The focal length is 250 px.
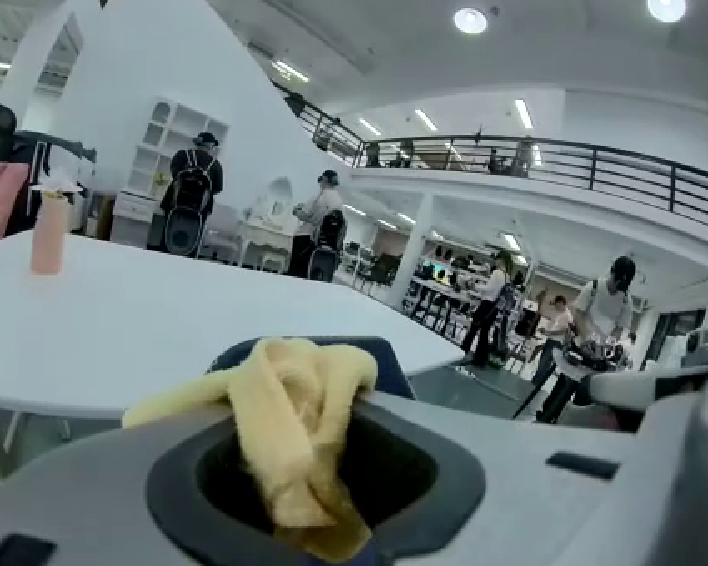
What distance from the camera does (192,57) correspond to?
73.64 inches

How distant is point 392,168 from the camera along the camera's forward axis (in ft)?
17.559

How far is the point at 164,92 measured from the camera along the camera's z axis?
5.990 ft

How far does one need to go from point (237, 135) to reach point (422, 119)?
21.883 ft

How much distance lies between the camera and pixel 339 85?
6.681 metres

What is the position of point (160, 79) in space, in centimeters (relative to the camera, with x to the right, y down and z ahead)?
(-206.2, -229.1, 173.2)

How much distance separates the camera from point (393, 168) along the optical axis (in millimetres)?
5314

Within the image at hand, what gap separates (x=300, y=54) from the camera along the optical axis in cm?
542.7

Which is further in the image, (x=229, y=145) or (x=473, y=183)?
(x=473, y=183)

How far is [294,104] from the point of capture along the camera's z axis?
461.5cm

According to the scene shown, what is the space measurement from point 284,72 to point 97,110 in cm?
660.3

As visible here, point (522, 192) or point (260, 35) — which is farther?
point (260, 35)

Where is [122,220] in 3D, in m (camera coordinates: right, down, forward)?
(-2.258, -0.599, 1.775)

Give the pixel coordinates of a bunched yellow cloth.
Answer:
(299,422)

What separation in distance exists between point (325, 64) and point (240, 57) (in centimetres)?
497.1

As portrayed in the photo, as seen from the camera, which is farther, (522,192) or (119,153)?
(522,192)

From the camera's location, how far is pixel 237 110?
2.559 m

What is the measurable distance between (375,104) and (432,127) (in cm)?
229.6
